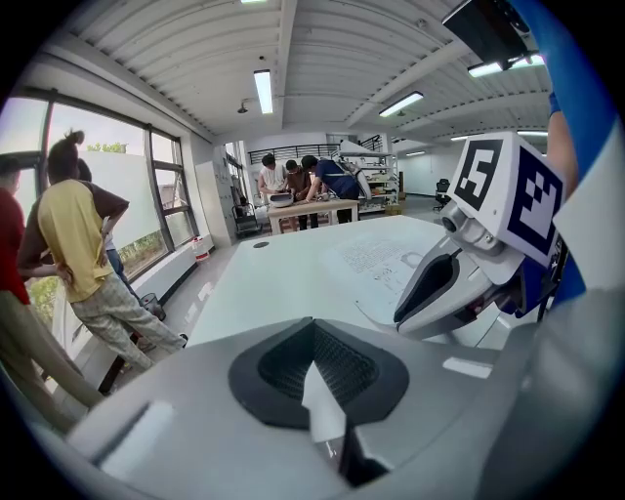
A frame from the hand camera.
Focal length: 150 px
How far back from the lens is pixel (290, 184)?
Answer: Approx. 226 cm.
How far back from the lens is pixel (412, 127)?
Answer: Approx. 309 cm.
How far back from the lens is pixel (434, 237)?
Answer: Approx. 39 cm.
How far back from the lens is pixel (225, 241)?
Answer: Approx. 299 cm.
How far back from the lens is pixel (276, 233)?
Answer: Approx. 150 cm.
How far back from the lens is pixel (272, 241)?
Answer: Approx. 53 cm.
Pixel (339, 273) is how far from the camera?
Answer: Approx. 29 cm.
